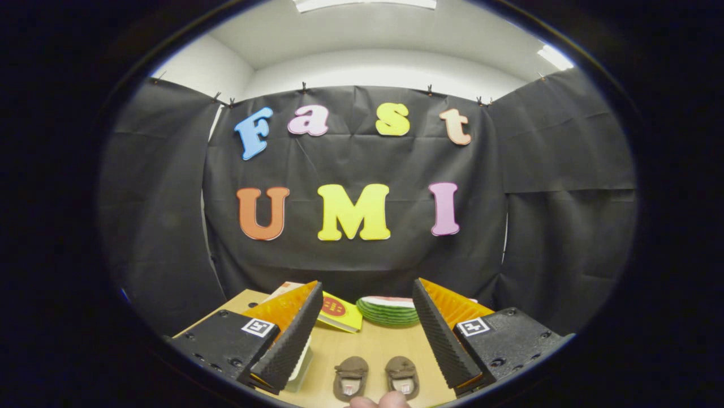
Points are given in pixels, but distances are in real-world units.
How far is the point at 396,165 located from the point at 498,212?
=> 64.4 cm.
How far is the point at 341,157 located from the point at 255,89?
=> 97.4 cm.
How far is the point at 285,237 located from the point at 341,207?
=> 33.2 cm.
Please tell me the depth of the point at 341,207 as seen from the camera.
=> 84.6 cm.
